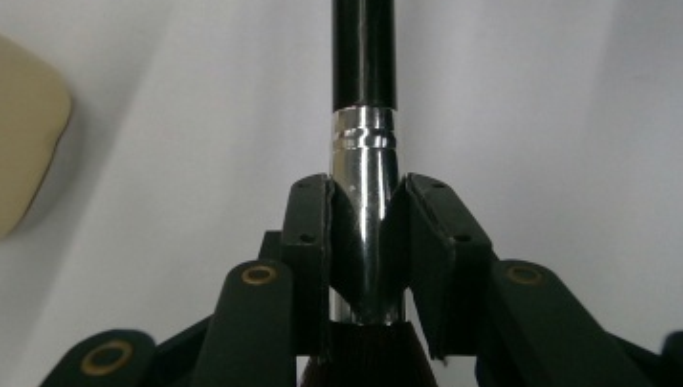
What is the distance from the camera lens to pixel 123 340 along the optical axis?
0.195 ft

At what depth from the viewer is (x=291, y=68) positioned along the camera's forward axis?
17.9 centimetres

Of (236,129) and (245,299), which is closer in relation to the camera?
(245,299)

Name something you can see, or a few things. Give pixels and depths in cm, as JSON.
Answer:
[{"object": "dark bristles", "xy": [370, 374], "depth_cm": 7.8}, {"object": "silver ferrule", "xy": [362, 205], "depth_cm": 8.4}]

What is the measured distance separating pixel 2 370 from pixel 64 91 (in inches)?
4.85

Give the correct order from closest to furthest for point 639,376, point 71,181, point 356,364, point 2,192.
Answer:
point 639,376 → point 356,364 → point 2,192 → point 71,181

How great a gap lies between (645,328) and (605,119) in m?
0.079

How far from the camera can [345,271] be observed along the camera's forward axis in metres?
0.084

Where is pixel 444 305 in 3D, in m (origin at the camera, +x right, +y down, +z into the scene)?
(0.018, 0.019, 0.073)

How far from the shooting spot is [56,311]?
17.3cm

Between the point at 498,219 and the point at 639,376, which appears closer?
the point at 639,376

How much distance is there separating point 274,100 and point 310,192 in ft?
0.332

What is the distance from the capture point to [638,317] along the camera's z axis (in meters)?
0.156

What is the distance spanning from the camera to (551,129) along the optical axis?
0.167 m

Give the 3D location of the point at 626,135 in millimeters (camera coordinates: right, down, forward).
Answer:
(111, -23, 165)

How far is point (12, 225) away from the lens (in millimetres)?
171

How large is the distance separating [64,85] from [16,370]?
0.411ft

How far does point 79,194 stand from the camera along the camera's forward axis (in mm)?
180
